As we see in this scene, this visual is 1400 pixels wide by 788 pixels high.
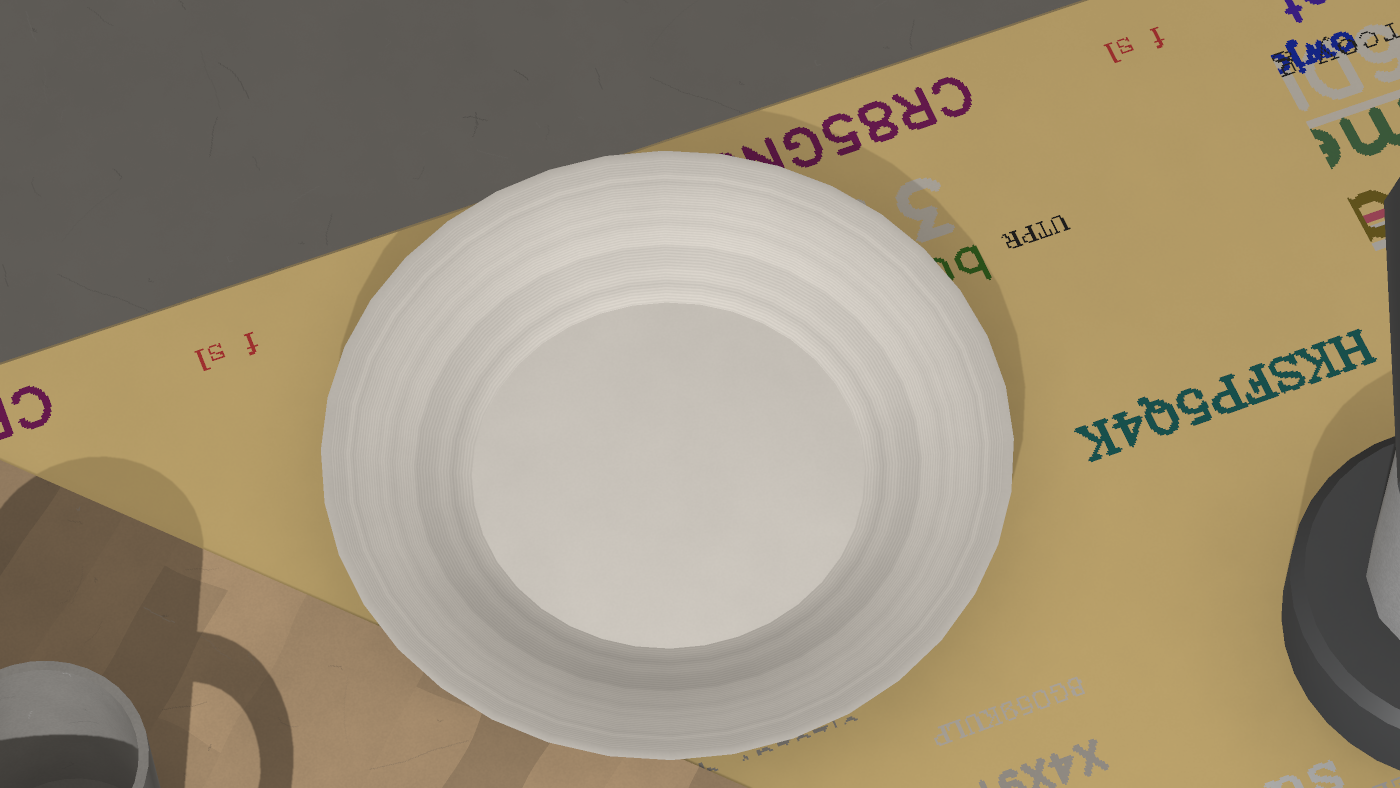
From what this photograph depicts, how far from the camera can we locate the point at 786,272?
1.530 metres

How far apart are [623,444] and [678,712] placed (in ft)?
0.336

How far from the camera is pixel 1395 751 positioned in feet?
4.721

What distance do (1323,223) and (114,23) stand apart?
1.196 meters

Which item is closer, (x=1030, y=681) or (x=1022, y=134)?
(x=1030, y=681)

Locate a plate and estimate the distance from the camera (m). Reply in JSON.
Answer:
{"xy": [667, 455], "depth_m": 1.504}

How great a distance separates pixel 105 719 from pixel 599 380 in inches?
8.34

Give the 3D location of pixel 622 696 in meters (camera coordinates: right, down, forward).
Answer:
(-0.024, 0.094, 1.453)

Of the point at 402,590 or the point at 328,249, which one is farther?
the point at 328,249

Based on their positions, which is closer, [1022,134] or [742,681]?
[742,681]

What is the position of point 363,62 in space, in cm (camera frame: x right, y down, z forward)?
(-18.6, -18.4, 259.6)

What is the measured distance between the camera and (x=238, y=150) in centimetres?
256.9

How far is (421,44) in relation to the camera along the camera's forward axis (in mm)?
2602

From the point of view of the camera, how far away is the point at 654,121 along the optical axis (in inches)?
101.41

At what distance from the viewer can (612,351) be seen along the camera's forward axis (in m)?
1.523

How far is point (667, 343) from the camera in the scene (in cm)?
152.4

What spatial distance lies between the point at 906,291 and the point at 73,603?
0.935ft

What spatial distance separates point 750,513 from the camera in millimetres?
1494
